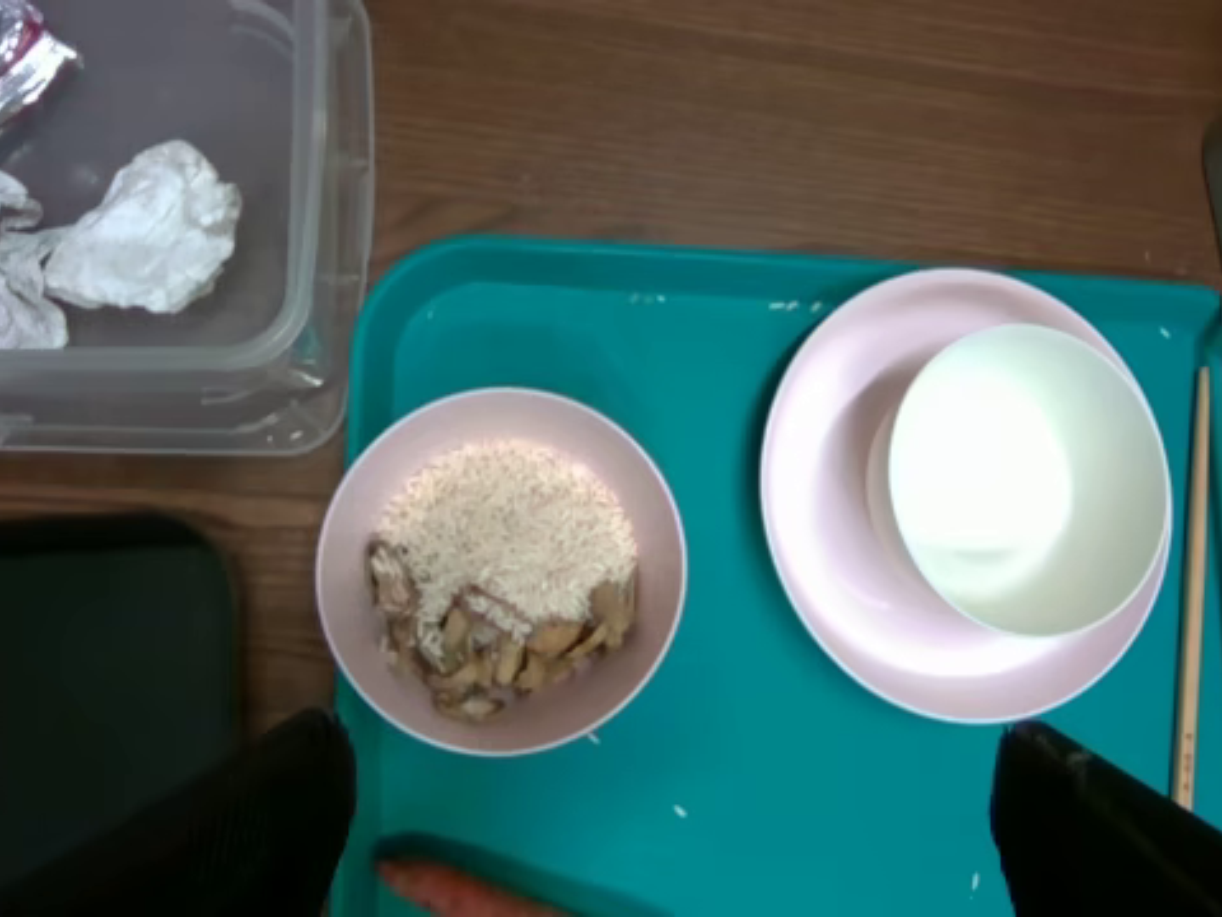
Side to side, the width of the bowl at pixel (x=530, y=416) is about five inches.
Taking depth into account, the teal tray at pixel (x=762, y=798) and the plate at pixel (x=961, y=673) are four inches apart.
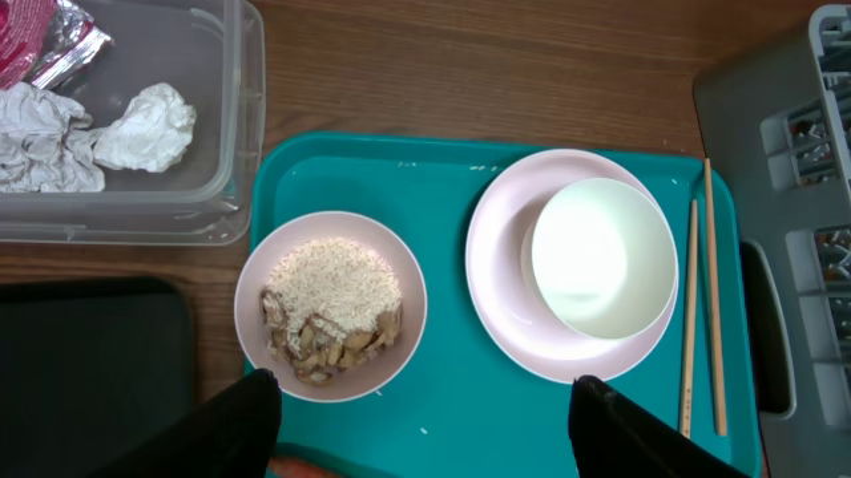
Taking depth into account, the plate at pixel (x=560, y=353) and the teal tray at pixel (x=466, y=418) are four inches apart.
